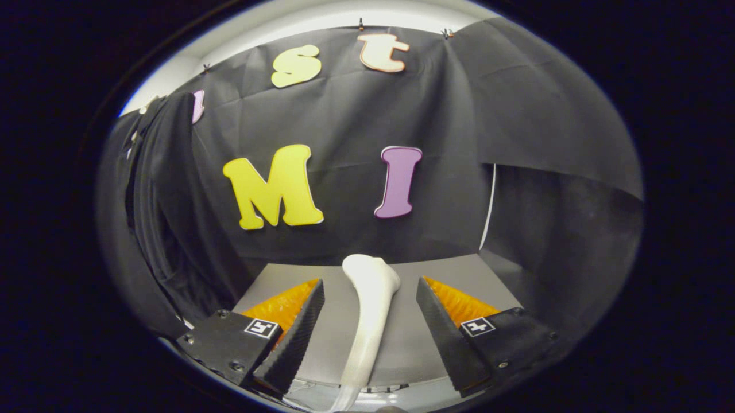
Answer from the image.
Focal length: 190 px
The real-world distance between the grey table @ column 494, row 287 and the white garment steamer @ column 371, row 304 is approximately 260 mm.
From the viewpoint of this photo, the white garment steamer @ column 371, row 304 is 240 mm away.
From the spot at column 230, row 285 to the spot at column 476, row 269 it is 527 mm.
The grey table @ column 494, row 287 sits 299 mm from the camera.
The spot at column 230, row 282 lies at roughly 270 mm from the camera.
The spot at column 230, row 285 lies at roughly 269 mm from the camera.
